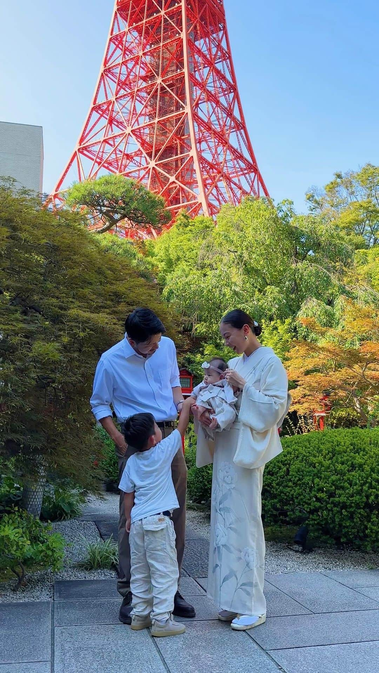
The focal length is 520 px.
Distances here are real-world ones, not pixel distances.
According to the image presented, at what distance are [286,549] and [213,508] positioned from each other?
188 cm

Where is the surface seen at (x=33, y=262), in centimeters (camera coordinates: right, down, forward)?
(-110, -52, 367)

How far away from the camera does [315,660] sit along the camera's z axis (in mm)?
2201

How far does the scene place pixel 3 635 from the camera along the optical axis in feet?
7.91

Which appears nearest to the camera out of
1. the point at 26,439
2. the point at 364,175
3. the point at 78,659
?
the point at 78,659

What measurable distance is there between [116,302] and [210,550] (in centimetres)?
217

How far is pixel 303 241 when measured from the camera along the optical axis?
11.2m

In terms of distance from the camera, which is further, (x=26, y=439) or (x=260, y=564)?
(x=26, y=439)

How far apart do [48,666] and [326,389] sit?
264 inches

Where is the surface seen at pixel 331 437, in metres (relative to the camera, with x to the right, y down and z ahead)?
(1.24, 0.87, 4.53)

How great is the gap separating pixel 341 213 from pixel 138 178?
40.1ft

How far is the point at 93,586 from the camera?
129 inches

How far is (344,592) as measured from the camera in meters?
3.20

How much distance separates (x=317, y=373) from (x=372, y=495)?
4395 mm

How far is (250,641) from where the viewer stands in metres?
2.40

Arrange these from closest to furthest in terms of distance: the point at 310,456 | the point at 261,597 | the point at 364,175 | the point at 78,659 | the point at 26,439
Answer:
the point at 78,659 < the point at 261,597 < the point at 26,439 < the point at 310,456 < the point at 364,175

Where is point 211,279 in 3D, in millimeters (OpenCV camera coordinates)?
(461, -1173, 10773)

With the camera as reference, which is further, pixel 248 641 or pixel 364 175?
pixel 364 175

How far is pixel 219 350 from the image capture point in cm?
1098

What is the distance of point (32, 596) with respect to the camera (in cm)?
307

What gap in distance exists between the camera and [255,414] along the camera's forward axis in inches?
105

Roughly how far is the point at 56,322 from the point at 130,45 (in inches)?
1359

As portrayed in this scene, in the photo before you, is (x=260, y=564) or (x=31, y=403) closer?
(x=260, y=564)
